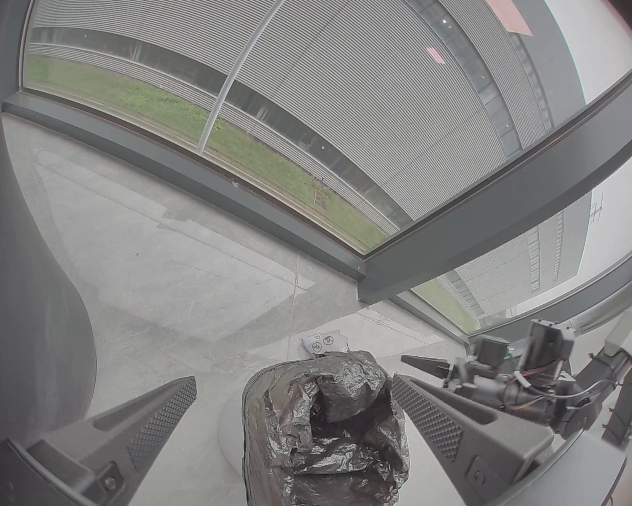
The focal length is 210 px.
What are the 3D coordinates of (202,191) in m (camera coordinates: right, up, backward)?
(-0.278, 0.159, -0.464)

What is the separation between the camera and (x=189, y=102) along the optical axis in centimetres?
36.4

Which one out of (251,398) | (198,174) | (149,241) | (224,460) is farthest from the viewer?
(198,174)

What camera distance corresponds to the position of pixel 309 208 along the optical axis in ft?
2.031

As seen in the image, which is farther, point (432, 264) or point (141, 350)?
point (432, 264)

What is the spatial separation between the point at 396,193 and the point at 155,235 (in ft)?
1.975

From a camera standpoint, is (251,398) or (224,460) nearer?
(251,398)

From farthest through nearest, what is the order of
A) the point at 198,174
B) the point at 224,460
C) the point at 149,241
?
1. the point at 198,174
2. the point at 149,241
3. the point at 224,460

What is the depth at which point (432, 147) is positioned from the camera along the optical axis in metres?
0.445

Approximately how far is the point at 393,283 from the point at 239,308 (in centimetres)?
45.3

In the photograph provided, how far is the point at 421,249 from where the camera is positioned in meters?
0.590

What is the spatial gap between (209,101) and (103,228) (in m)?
0.351

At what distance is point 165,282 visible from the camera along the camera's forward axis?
1.087ft

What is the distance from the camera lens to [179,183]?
44.0cm

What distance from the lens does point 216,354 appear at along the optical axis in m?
0.331

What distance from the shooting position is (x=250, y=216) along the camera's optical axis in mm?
532

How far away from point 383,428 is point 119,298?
477 mm

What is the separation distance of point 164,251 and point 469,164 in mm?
749

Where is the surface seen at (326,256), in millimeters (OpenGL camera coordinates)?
(32, -10, -653)

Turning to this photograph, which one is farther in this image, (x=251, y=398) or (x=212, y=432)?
(x=212, y=432)

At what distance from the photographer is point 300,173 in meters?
0.527

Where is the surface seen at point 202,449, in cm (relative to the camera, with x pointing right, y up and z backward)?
(-18.3, -32.8, -22.2)

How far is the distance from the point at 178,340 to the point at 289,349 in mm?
244
